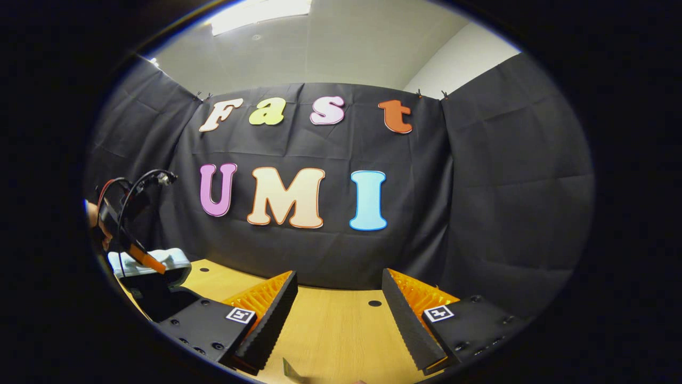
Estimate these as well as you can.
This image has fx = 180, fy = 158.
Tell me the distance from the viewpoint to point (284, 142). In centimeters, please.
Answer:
80.0 cm or so.
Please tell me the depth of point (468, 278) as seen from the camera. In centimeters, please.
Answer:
Close to 55.5 cm.
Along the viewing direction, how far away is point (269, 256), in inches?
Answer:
28.1 in or so.
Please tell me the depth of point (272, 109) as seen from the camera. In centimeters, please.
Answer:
Approximately 82.7 cm.
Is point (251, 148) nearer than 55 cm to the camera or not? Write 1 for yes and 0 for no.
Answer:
0
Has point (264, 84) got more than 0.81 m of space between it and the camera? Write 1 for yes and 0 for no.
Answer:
1
